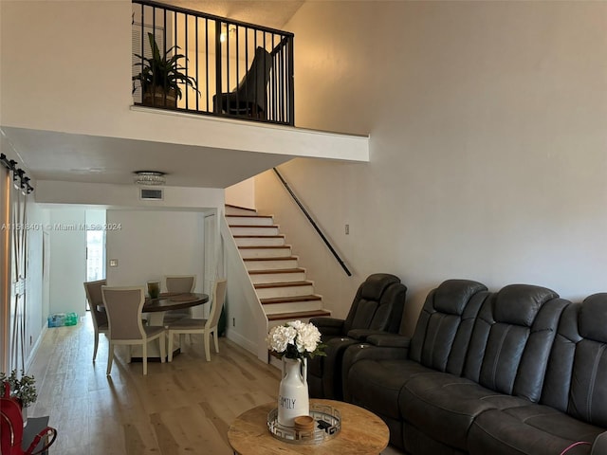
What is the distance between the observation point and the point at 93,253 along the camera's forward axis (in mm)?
9133

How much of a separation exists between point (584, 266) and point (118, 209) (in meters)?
6.39

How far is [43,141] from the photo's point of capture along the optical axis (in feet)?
11.4

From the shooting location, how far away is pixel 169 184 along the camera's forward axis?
6.25m

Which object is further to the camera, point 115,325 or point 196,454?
point 115,325

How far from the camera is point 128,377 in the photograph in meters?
4.64

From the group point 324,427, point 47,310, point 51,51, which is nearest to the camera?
point 324,427

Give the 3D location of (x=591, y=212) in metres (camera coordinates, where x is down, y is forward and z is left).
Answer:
(-0.09, 2.72, -1.82)

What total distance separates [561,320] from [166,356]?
4.42 metres

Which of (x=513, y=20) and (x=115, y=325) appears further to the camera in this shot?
(x=115, y=325)

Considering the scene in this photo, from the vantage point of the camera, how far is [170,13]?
22.7 feet

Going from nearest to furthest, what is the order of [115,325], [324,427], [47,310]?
[324,427], [115,325], [47,310]

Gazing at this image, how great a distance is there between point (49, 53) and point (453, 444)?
3.70m

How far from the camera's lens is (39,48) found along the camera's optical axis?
308 cm

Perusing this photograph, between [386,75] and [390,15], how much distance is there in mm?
618

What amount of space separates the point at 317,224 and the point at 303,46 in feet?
9.12

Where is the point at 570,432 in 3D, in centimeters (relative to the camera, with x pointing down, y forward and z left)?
(99, 207, -129)

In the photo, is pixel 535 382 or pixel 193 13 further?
pixel 193 13

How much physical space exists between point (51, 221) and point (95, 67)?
6.15 meters

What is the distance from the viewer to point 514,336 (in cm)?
278

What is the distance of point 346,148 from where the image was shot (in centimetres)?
465

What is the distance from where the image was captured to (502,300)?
9.68 ft

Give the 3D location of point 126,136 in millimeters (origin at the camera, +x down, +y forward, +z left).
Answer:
(-716, 3400, 1398)
